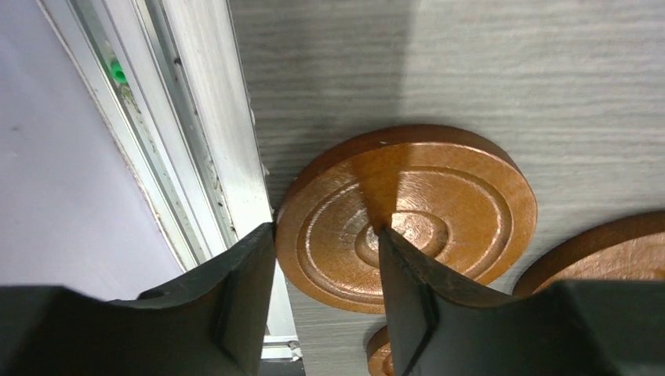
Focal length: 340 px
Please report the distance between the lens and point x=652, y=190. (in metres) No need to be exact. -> 0.14
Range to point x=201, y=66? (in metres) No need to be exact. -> 0.11
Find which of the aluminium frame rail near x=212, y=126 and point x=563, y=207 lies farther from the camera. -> point x=563, y=207
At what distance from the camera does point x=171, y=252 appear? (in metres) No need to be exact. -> 0.23
